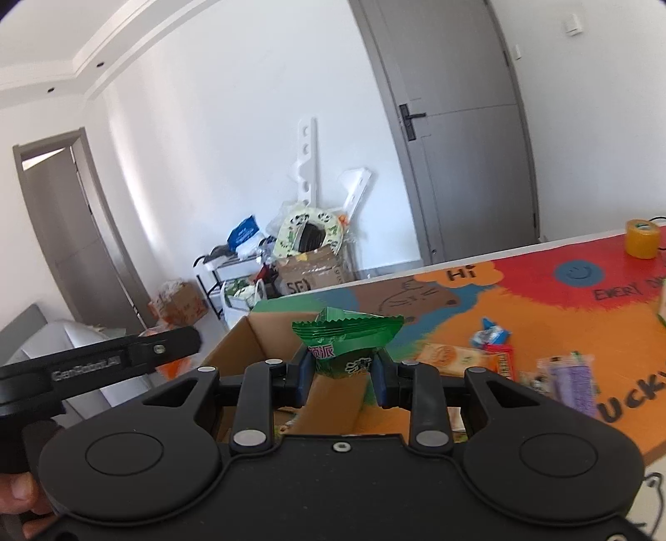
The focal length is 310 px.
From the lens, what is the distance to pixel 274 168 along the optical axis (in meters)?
1.936

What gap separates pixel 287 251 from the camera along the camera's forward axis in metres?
1.808

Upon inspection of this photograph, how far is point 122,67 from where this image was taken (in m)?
1.632

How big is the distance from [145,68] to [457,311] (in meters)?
2.714

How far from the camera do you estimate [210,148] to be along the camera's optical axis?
193.8 cm

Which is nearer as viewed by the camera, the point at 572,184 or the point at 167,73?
the point at 572,184

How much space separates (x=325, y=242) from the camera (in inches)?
70.62

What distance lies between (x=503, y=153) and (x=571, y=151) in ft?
1.893

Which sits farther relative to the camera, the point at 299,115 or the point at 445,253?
the point at 445,253

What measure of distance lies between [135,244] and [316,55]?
2.150 m

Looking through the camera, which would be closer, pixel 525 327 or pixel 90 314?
pixel 525 327

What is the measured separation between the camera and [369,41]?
1473 millimetres

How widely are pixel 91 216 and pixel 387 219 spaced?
251.2 centimetres

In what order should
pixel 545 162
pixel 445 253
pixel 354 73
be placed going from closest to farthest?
pixel 545 162
pixel 354 73
pixel 445 253

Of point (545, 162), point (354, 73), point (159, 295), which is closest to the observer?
point (545, 162)

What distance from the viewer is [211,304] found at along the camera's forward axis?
2.325 m

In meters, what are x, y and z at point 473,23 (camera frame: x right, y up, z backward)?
(0.794, 1.528, -1.286)

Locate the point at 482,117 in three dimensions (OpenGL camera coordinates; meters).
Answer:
(0.850, 0.952, -1.568)

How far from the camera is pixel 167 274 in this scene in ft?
8.265

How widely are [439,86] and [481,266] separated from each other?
152.7cm

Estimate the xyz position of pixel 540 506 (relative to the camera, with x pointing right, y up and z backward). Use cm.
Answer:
(3.3, -3.8, -3.2)

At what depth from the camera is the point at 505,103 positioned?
149.2 cm

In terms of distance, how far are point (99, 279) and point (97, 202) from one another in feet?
2.232
